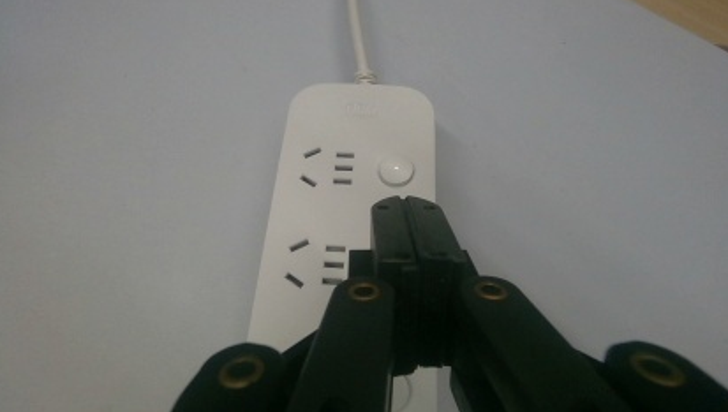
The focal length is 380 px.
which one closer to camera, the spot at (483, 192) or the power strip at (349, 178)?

the power strip at (349, 178)

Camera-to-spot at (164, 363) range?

15.8 centimeters

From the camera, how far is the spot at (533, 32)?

22.9 centimeters

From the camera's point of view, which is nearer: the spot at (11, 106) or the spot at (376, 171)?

the spot at (376, 171)

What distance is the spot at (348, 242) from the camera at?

14.4 centimeters

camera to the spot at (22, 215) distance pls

18.5 centimeters

